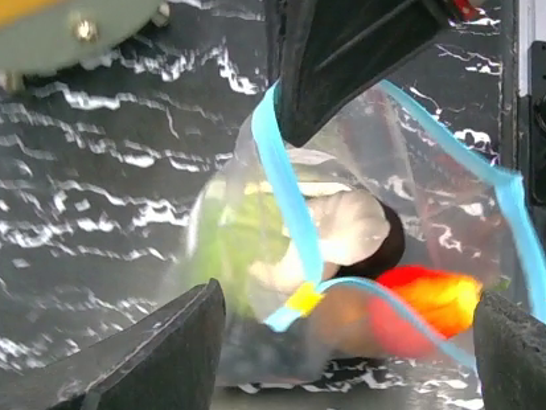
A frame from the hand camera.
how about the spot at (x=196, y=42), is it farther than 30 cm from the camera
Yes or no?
Yes
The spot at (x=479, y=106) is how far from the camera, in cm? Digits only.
56.6
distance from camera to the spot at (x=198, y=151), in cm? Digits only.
55.0
